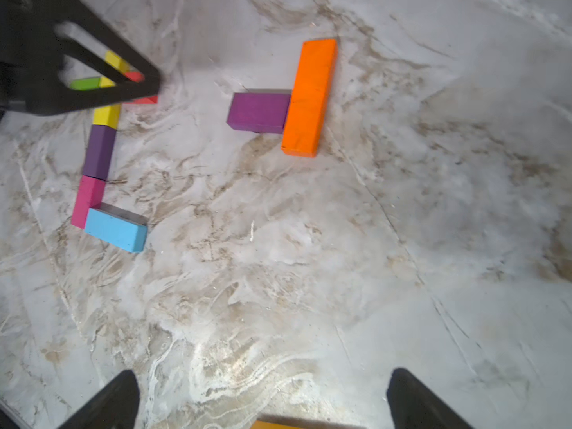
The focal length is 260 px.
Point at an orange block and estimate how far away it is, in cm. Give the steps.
Location: (305, 116)
Endpoints: (291, 92), (327, 100)
Apparent span = √((327 − 291)² + (100 − 92)²) = 37 px
Physical span ≈ 3.1 cm
Depth = focal length × physical span / apparent span = 260 × 3.1 / 37 = 21.8 cm
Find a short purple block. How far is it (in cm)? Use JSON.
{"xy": [258, 111], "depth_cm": 23.6}
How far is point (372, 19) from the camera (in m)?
0.217
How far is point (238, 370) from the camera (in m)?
0.239
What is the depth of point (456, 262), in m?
0.181
